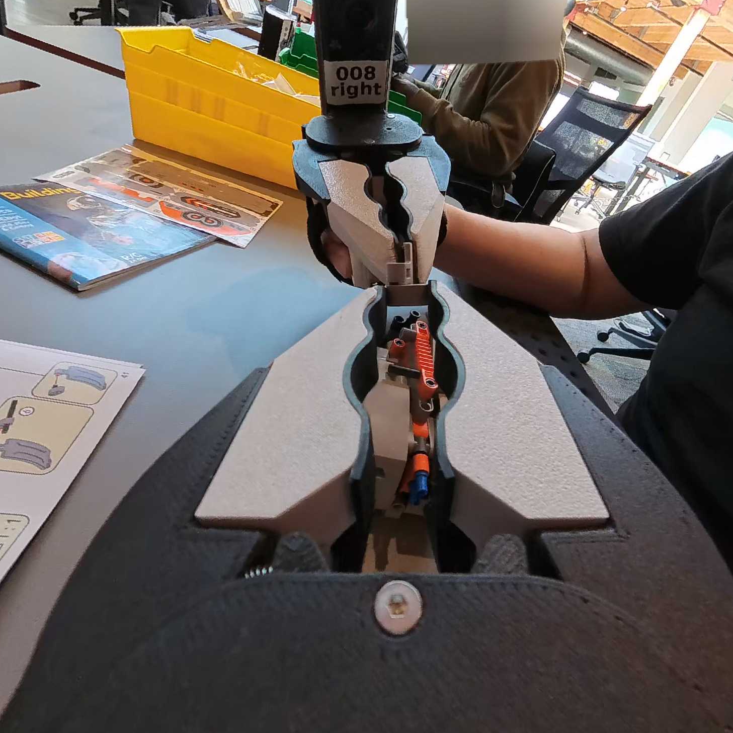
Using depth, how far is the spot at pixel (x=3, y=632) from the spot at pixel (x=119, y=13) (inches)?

199.7 inches

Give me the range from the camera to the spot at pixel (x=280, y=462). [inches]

3.1 inches

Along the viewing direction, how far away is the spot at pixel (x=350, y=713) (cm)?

4.7 centimetres

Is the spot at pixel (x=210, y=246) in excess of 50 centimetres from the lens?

no

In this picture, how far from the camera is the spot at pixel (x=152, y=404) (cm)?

22.4 centimetres

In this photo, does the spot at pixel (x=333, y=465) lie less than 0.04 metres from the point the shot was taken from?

no

